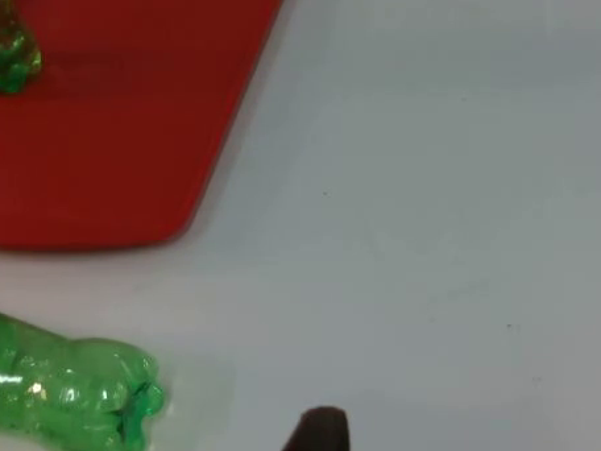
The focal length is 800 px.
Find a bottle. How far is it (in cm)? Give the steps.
Location: (82, 396)
Opposite edges: (41, 441), (66, 340)
Span in the image = √((66 - 41)² + (441 - 340)²) = 104 px
Physical span ≈ 5.0 cm
Distance = focal length × physical span / span in the image = 800 × 5.0 / 104 = 38.5 cm
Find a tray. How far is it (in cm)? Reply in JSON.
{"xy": [149, 7], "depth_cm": 67.2}
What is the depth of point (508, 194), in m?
0.52
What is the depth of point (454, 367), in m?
0.44
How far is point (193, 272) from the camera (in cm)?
49.4
